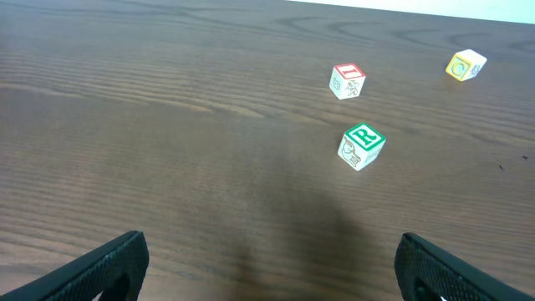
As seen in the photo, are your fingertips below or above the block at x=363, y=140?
below
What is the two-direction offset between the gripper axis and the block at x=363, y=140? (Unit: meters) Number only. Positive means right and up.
0.089, -0.032
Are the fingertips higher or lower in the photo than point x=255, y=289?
higher
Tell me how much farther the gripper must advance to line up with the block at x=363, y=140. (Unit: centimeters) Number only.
16.5
